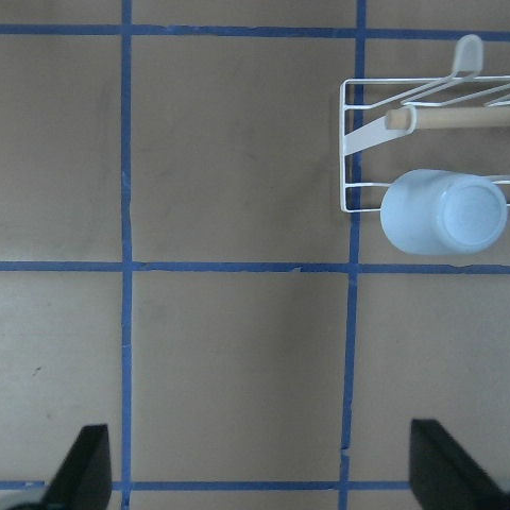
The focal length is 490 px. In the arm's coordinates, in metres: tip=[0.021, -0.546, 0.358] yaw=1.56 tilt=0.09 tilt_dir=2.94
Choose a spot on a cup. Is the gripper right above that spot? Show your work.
Cup: at (436, 211)
Spot straight below the gripper: (226, 302)
Gap right in the image ≈ 0.151 m
Gap up in the image ≈ 0.082 m
Image right, in the arm's axes = (cos(yaw), sin(yaw)) = (cos(1.56), sin(1.56)) = (0.011, 1.000)
Image up, in the arm's axes = (-sin(yaw), cos(yaw)) = (-1.000, 0.011)
Move = gap right * image right + gap up * image up = 0.151 * (0.011, 1.000) + 0.082 * (-1.000, 0.011) = (-0.080, 0.152) m
Target = tip + move = (0.021, -0.546) + (-0.080, 0.152) = (-0.059, -0.394) m
Length of the move = sqrt((-0.080)^2 + 0.152^2) = 0.172 m
Lined up (within 0.02 m)? 0.172 >= 0.02, so no
